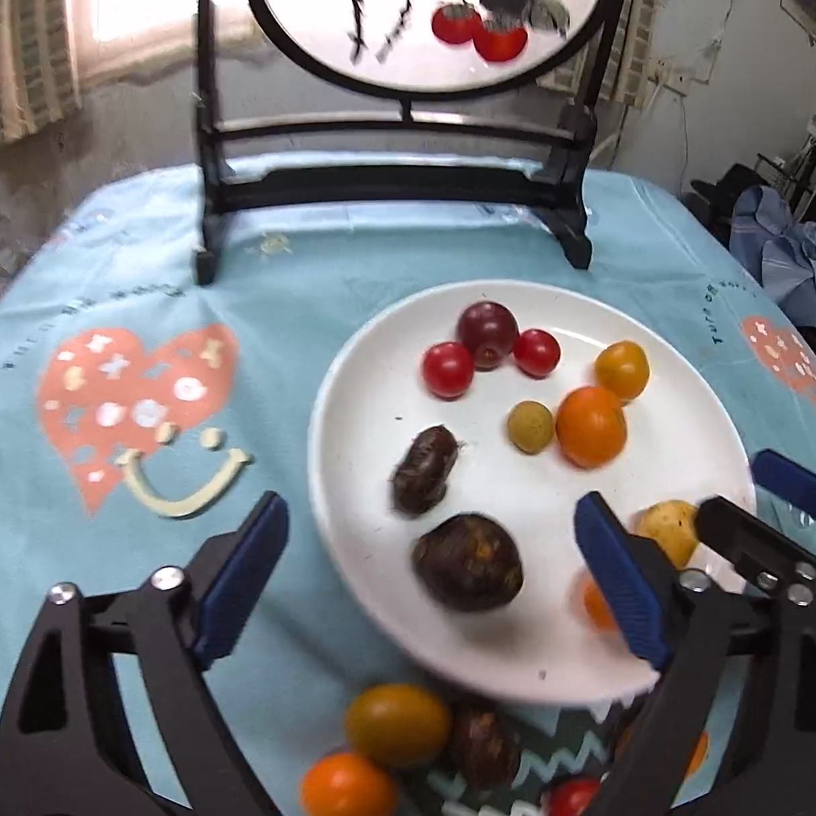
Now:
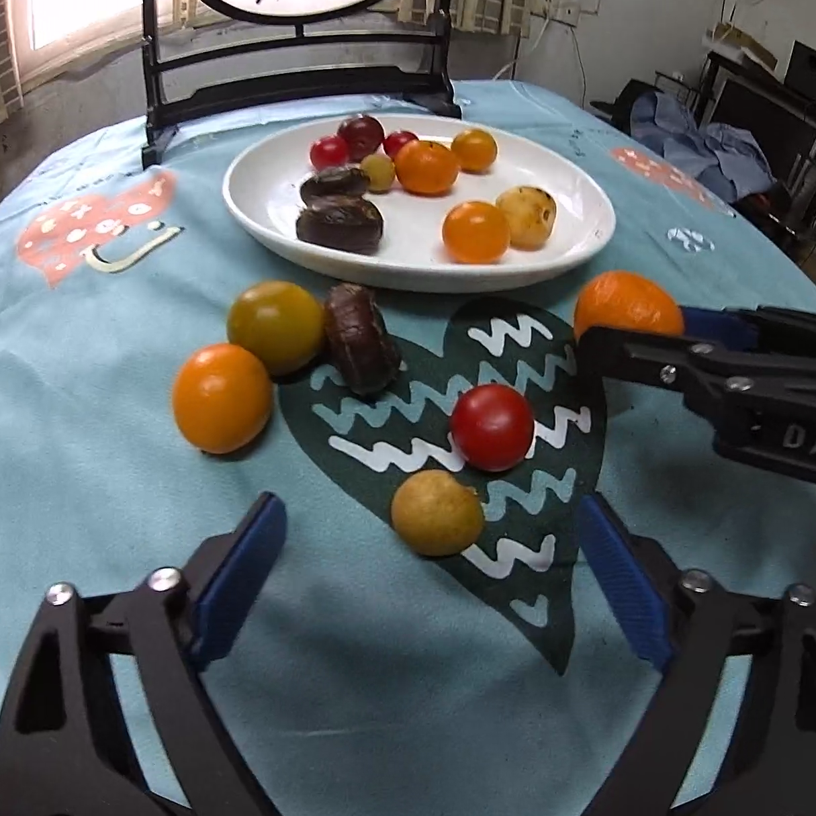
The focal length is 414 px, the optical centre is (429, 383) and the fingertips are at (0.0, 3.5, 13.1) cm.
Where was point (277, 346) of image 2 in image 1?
[399, 744]
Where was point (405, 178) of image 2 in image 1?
[563, 438]
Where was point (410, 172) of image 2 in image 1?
[568, 432]
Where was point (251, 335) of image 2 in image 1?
[376, 748]
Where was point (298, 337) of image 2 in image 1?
[421, 736]
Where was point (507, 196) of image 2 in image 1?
[667, 513]
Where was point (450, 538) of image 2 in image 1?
out of view
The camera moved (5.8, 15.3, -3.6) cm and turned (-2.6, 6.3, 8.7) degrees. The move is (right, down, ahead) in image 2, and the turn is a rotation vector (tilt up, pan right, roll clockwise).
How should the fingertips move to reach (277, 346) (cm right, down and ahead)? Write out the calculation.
Same point in image 1: (399, 744)
Lens distortion: too large to triangulate
Estimated depth ≈ 14.9 cm
Right of the camera ≈ -5.8 cm
Down from the camera ≈ -1.4 cm
From the fingertips = (right, down, depth) - fingertips = (-5.8, -1.4, 14.9) - (0.0, 3.5, 13.1) = (-5.8, -4.9, 1.8) cm
Would closing now pinch that exact spot? no
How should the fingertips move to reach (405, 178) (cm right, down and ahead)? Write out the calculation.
Same point in image 1: (563, 438)
Lens distortion: too large to triangulate
Estimated depth ≈ 25.5 cm
Right of the camera ≈ -1.6 cm
Down from the camera ≈ -13.8 cm
From the fingertips = (right, down, depth) - fingertips = (-1.6, -13.8, 25.5) - (0.0, 3.5, 13.1) = (-1.6, -17.3, 12.4) cm
Would closing now pinch that exact spot? no
